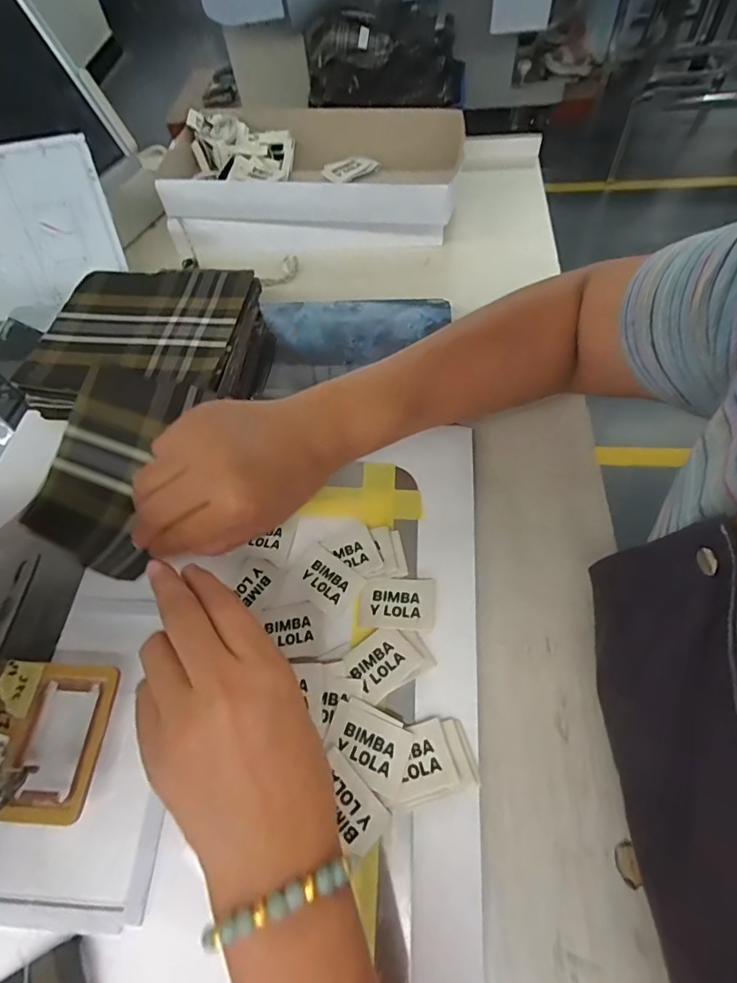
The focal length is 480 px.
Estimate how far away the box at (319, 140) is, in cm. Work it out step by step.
Endpoints: (164, 156), (456, 177)
Real size ≈ 32.7 cm
Apparent size = sqrt((456 - 164)^2 + (177 - 156)^2) = 293 px
Depth = focal length * real size / apparent size = 480 * 32.7 / 293 = 53.6 cm
